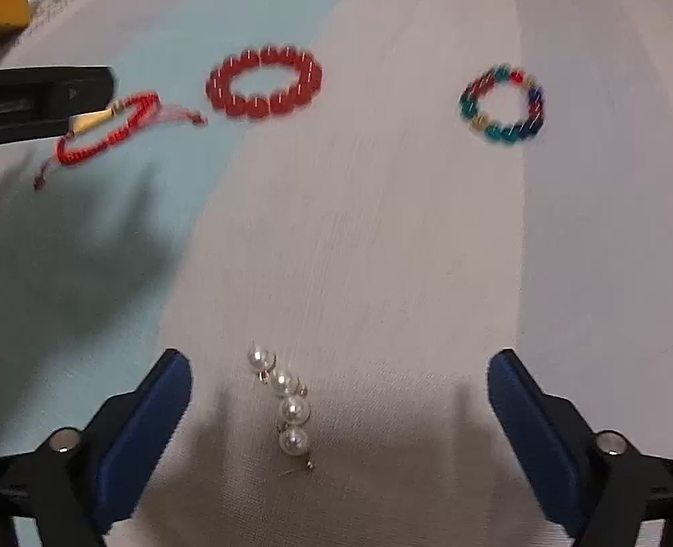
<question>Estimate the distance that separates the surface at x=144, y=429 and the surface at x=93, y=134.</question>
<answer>0.214 m</answer>
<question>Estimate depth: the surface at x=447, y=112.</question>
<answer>0.221 m</answer>
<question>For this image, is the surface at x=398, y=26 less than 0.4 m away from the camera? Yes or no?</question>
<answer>yes</answer>
